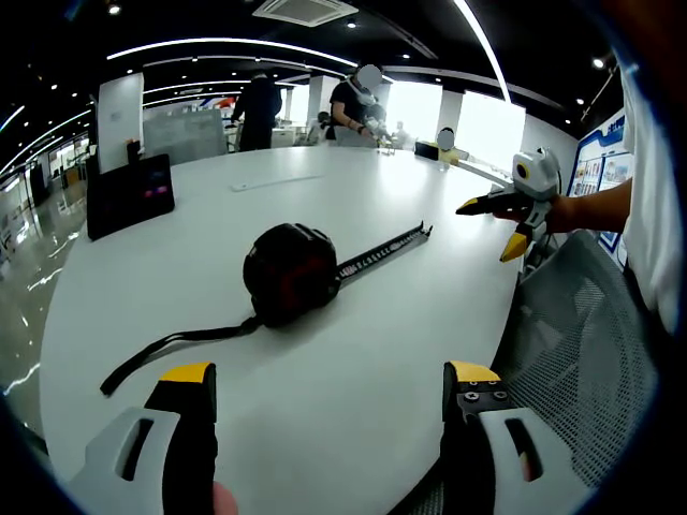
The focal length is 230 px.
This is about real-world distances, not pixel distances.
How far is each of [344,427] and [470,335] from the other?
0.175 meters

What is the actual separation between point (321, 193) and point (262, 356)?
0.444 meters

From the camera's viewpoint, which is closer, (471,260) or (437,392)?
(437,392)

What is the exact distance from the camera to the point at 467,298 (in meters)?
0.272

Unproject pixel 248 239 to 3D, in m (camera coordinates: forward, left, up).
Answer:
(0.335, 0.140, 0.034)

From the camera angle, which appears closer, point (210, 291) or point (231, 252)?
point (210, 291)

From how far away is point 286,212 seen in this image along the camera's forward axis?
429 mm

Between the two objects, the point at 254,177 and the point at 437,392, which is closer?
the point at 437,392

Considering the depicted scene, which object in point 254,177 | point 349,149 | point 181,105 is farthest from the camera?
point 181,105

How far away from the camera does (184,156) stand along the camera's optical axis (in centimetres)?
85.3

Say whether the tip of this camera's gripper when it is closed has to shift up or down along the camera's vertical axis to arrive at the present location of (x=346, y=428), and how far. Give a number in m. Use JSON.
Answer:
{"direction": "down", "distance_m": 0.070}

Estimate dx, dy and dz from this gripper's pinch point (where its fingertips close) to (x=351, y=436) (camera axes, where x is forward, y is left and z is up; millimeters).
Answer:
(19, -7, -74)

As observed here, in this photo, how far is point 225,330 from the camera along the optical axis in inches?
7.16

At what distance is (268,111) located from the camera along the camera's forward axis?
1.917 metres

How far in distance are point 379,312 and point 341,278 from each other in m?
0.060

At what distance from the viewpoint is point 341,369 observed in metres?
0.184

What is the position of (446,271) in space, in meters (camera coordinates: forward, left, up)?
(0.320, -0.166, -0.016)

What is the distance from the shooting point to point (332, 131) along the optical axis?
4.849 feet

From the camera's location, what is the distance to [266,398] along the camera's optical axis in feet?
0.500

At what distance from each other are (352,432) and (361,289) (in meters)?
0.167

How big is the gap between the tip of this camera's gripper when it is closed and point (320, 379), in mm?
74

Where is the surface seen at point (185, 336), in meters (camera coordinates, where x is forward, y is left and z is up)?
(0.165, 0.139, -0.068)

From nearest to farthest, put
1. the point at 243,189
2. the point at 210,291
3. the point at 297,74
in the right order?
the point at 210,291 < the point at 243,189 < the point at 297,74

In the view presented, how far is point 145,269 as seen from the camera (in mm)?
245

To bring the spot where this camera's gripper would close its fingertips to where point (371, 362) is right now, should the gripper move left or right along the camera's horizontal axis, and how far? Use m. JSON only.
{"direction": "right", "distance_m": 0.028}

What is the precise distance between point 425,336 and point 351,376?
0.093m

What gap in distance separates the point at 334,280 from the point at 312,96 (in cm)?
663.0
